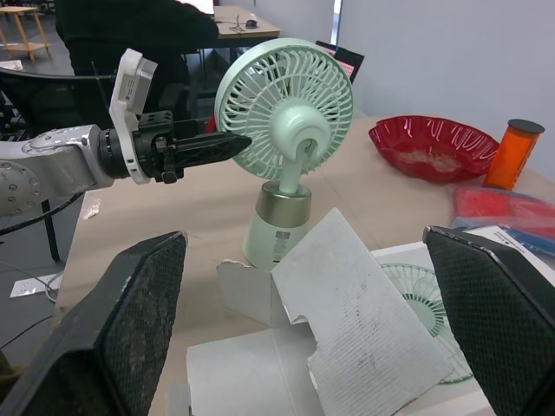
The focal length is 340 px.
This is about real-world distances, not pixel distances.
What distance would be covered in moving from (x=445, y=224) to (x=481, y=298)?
0.449 metres

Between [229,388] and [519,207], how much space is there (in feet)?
1.434

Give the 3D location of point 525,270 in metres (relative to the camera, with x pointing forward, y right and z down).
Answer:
(0.068, 0.050, 0.013)

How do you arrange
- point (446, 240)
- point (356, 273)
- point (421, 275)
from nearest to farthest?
1. point (446, 240)
2. point (356, 273)
3. point (421, 275)

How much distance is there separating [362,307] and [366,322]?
11mm

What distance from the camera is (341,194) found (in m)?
0.530

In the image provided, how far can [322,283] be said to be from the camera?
249mm

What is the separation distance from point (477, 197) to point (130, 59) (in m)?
0.471

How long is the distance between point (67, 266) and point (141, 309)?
401 mm

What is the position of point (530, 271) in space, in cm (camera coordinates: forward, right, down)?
(6.8, 5.1, 1.3)

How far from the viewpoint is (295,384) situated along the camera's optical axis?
29.6 centimetres

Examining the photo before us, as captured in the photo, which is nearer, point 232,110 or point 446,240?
point 446,240

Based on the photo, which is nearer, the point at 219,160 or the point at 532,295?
the point at 532,295

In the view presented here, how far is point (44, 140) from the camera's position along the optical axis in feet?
0.982

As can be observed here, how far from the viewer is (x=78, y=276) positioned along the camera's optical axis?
0.386 meters

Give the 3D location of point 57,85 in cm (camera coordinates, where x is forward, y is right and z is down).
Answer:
(98.7, -64.7, -35.7)

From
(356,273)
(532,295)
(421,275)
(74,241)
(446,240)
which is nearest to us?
(532,295)

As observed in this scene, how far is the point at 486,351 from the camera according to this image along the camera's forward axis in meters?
0.073

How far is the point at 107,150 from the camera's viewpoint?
1.005 feet

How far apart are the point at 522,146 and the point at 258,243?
402mm

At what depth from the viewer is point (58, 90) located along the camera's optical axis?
0.998 metres

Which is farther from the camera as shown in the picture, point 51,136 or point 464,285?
point 51,136

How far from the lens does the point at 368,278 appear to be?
0.226m
